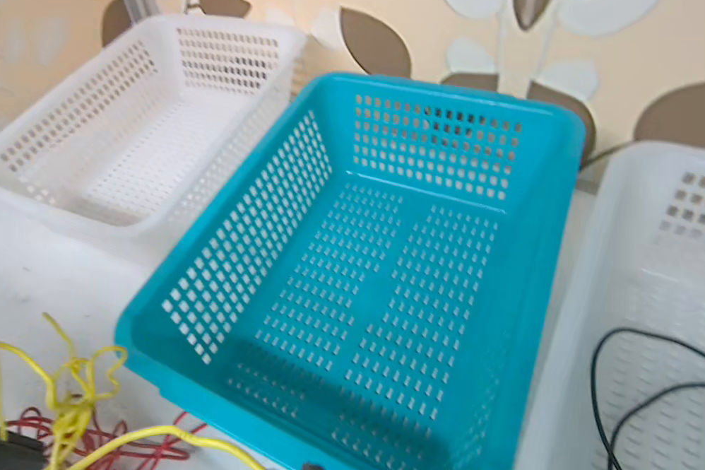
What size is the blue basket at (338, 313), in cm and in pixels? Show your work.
Physical size ~ 26.1 cm
Opposite edges: (172, 251), (540, 333)
Size in the image = sqrt((540 - 172)**2 + (333 - 251)**2) = 377 px
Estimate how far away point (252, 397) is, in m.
0.40
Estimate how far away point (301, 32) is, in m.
0.58
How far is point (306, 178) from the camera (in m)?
0.50
